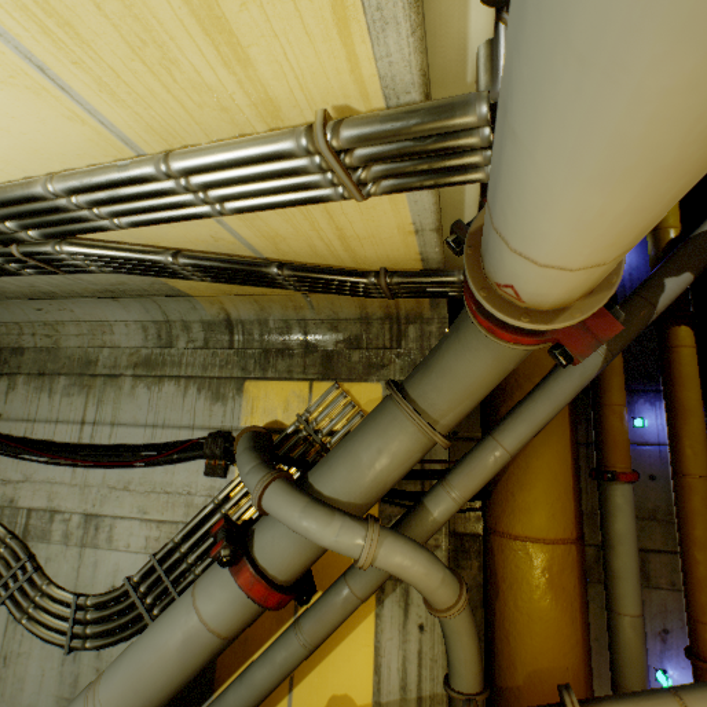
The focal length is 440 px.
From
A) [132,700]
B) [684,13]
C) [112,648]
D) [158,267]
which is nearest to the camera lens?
[684,13]

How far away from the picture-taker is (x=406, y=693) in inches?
137

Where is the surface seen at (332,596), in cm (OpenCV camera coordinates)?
(-14, 175, 334)

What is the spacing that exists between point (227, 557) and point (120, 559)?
1787mm

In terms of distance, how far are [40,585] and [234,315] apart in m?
2.97

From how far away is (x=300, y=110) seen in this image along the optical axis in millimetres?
1491

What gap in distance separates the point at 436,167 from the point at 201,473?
3.56 metres

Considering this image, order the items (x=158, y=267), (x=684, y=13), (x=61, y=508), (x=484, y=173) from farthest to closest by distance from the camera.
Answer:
(x=61, y=508)
(x=158, y=267)
(x=484, y=173)
(x=684, y=13)

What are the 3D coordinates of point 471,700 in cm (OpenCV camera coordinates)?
(66, 192, 255)

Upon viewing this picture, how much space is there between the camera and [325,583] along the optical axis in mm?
3734

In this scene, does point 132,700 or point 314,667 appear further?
point 314,667

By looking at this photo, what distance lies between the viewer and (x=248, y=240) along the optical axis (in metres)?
2.65

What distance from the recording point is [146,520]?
4190 millimetres

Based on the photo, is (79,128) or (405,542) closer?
(79,128)

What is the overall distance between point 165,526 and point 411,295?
9.92ft

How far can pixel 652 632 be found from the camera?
11.6 feet

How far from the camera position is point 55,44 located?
1.28 m

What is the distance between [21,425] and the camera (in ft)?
15.3

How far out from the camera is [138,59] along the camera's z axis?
4.32ft

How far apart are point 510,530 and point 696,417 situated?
168cm

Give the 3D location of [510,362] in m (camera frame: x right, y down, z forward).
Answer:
(0.98, 0.05, 2.70)

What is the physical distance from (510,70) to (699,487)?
3664 millimetres

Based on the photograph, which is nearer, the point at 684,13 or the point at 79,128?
the point at 684,13
